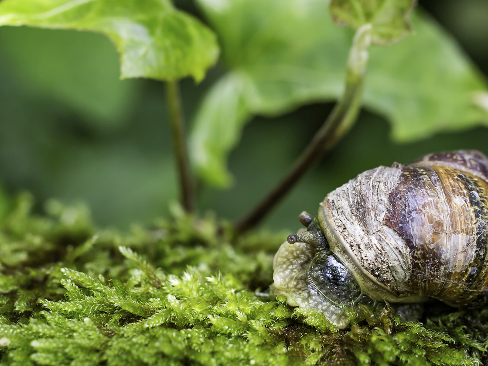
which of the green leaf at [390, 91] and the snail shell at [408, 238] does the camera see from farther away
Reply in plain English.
The green leaf, I'd say.
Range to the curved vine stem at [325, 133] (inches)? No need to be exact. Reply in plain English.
Estimated at 4 inches.
